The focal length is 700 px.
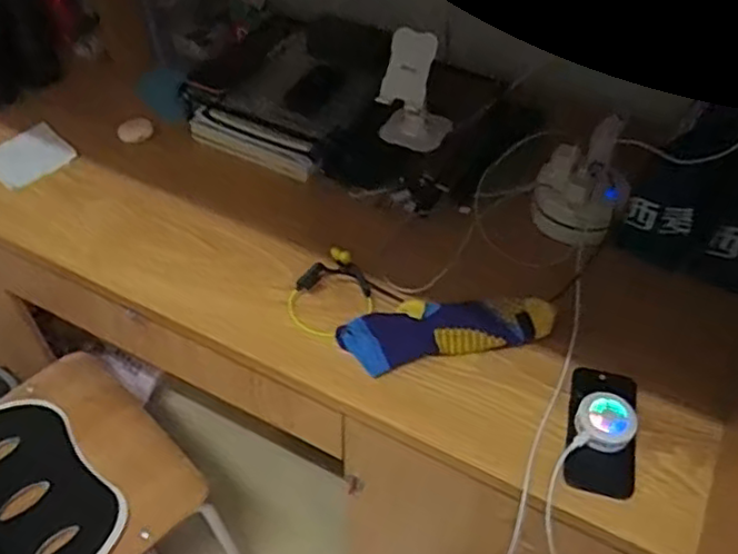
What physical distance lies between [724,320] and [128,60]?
0.969 meters

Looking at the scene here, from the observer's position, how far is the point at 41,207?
97.6cm

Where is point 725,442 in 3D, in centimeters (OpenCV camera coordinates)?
(38.0, 17.6, 74.3)

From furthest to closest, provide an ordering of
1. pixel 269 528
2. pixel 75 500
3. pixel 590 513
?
pixel 269 528 > pixel 75 500 > pixel 590 513

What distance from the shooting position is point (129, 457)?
1.067 metres

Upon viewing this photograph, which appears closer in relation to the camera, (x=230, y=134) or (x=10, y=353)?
(x=230, y=134)

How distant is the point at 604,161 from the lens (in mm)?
857

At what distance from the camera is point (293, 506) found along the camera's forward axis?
4.555 feet

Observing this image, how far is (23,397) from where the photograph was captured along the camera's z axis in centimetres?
110.0

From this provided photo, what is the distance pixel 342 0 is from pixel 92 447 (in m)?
0.850

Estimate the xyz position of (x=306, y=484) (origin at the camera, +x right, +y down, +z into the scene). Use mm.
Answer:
(-128, 422, 1417)

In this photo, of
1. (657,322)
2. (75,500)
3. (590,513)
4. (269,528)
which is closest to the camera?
(590,513)

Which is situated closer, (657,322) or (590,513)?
(590,513)

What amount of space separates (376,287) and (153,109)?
23.58 inches

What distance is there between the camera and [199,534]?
1366 millimetres

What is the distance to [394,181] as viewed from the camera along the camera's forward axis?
3.210 ft

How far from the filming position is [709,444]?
0.751 meters

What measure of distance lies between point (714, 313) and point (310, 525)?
2.886 ft

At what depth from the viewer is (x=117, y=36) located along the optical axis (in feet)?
3.647

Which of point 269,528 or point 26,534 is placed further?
point 269,528

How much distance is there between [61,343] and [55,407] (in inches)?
15.73

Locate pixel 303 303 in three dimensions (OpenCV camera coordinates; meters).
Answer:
(-0.079, 0.032, 0.844)

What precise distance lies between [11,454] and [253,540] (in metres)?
0.530
